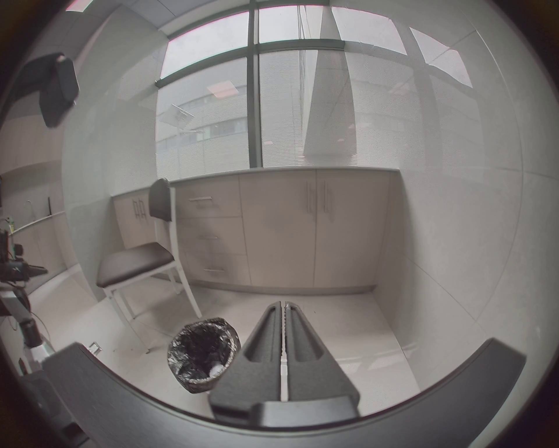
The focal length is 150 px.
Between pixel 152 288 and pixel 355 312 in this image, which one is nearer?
pixel 355 312

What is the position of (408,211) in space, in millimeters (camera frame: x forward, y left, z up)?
(541, -573, 54)

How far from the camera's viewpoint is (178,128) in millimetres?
1180

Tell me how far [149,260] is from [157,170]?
133.7 centimetres

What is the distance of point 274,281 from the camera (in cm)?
86.3

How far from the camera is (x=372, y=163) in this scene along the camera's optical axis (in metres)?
0.85

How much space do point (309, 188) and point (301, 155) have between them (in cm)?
57.5

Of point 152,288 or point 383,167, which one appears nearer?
point 383,167

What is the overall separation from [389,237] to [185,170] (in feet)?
5.68

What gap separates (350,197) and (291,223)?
12.40 inches

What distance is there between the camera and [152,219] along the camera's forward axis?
2.820ft

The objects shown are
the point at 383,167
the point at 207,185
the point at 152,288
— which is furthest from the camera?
the point at 152,288

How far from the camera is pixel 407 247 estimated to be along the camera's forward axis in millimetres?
550

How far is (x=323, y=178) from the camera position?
66.6cm

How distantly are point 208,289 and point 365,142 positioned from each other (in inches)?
61.70

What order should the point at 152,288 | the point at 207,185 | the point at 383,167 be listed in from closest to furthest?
the point at 383,167, the point at 207,185, the point at 152,288

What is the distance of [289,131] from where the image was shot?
1082 mm

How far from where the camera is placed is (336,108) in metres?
0.98

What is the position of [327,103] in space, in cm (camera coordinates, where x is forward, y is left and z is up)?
(96.8, -38.3, 95.4)

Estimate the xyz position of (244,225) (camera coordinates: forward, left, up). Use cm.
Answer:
(78.3, 18.5, -0.7)

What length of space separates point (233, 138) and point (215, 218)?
2.540 ft

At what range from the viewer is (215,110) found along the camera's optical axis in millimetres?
1089

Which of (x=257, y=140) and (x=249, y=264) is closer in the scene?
(x=249, y=264)
